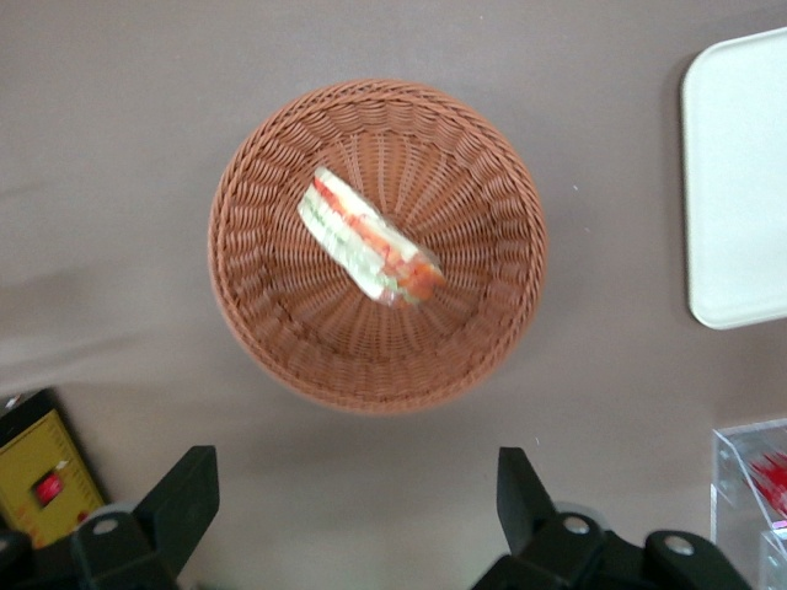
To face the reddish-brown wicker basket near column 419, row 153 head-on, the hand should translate three centimetres to the right and fourteen centimetres up.
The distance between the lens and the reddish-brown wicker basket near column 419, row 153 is forty-three centimetres.
